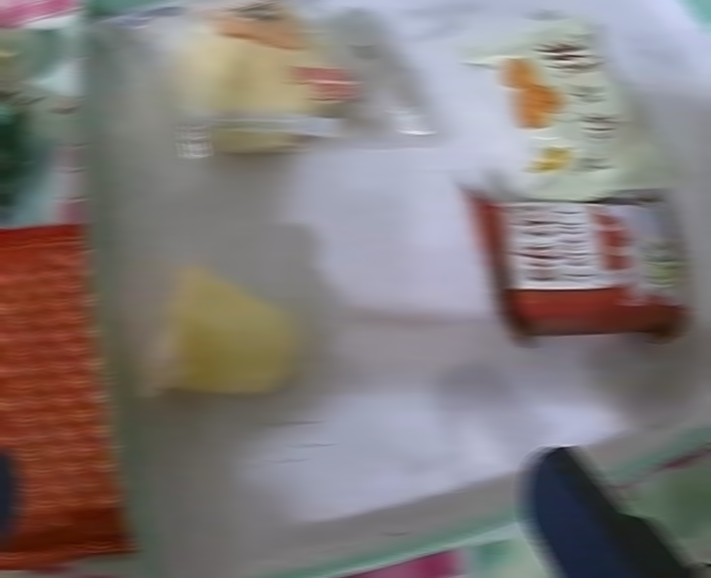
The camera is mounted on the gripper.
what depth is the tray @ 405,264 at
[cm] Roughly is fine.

21

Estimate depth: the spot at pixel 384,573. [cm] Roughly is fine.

18

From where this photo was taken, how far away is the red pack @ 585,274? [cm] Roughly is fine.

19

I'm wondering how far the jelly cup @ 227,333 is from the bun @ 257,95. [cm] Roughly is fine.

8

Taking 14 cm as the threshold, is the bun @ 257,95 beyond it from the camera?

yes

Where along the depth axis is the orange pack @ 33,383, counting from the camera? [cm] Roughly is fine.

18

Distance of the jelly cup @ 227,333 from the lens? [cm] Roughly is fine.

17

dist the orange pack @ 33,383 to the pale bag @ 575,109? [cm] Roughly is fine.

22

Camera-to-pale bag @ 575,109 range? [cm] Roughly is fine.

22

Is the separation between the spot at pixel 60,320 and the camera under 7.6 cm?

no

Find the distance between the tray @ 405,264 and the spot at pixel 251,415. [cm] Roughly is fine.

7

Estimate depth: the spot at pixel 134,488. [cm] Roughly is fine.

16

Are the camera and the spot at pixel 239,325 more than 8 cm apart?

yes

